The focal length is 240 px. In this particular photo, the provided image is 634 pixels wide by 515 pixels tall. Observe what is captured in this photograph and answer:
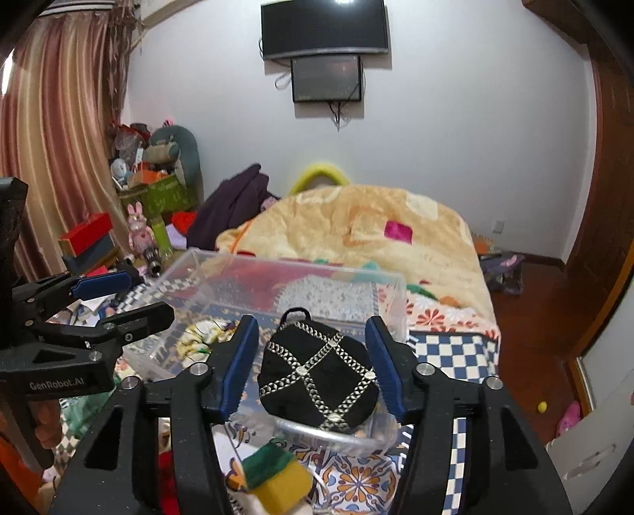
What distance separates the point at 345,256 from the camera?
0.57 m

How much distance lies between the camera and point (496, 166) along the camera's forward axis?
1.14 meters

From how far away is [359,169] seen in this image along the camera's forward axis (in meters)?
1.41

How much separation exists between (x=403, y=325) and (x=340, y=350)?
0.07 m

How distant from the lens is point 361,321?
0.27 metres

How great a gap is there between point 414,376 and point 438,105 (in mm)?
1540

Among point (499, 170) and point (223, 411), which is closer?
point (223, 411)

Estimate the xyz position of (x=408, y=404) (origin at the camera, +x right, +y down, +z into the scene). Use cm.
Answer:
(3.1, 4.4, 6.3)

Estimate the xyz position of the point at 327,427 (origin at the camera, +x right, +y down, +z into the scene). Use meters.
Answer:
(0.013, 0.124, 0.155)

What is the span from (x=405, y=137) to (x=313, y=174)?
0.62 m

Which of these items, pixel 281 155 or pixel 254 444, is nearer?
pixel 254 444

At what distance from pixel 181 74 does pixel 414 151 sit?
5.628 ft

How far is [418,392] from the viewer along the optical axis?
0.07 m

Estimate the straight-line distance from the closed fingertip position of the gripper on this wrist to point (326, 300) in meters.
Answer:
0.14

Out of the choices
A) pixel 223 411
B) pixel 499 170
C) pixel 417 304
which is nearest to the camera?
pixel 223 411

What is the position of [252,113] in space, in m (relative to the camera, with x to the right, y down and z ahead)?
(-0.366, -0.957, 1.332)

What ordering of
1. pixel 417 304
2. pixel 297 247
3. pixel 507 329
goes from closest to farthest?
1. pixel 417 304
2. pixel 297 247
3. pixel 507 329

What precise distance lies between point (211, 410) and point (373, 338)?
0.07 metres

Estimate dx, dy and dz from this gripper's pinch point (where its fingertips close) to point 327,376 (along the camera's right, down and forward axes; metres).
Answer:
(0.013, 0.056, 0.056)

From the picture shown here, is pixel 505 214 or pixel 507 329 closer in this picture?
pixel 507 329

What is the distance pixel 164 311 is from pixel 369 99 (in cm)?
147.2

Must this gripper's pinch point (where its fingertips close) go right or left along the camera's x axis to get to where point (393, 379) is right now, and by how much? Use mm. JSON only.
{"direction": "right", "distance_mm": 28}

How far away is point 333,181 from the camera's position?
57.92 inches

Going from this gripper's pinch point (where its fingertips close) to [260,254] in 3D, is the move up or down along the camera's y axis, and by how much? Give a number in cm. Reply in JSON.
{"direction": "up", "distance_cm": 5.8}

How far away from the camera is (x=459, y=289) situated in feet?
1.59

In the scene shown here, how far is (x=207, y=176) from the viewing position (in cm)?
164.0

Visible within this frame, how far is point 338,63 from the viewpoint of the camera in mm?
1006
